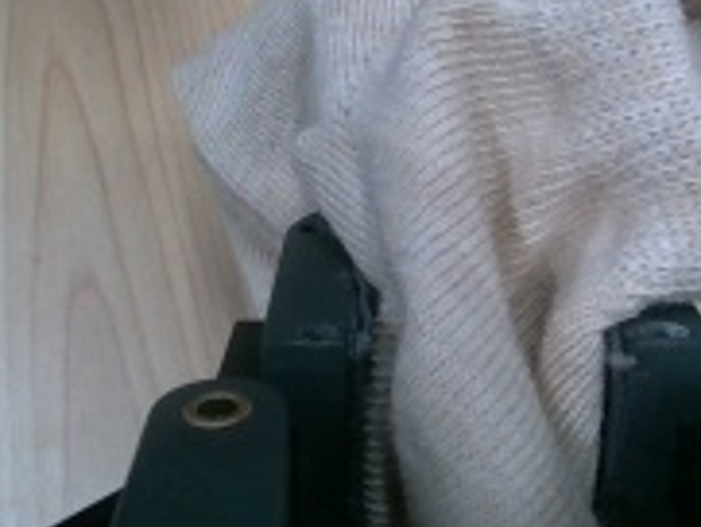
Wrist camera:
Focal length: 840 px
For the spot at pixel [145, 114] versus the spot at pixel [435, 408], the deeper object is the spot at pixel [145, 114].
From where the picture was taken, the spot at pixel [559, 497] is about 7.9 cm away.
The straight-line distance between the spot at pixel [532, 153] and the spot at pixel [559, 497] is 3.3 cm.
